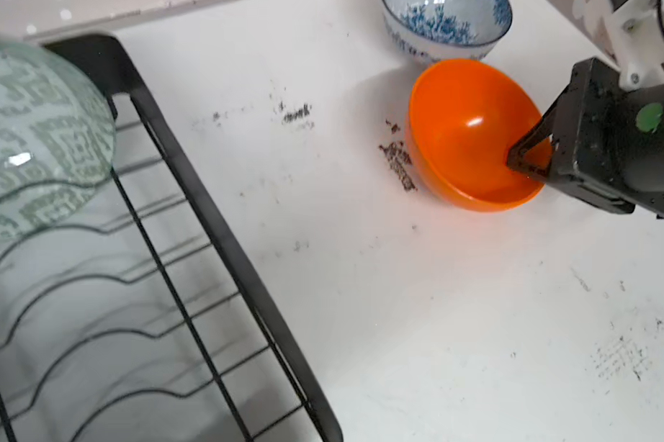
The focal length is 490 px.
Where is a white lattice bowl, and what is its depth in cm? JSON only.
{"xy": [449, 15], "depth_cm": 47.3}
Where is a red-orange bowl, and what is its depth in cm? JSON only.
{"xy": [473, 111], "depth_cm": 38.9}
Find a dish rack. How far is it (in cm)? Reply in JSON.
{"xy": [89, 348], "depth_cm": 27.6}
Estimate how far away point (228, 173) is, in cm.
35.6
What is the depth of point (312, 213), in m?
0.352
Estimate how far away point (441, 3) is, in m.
0.471
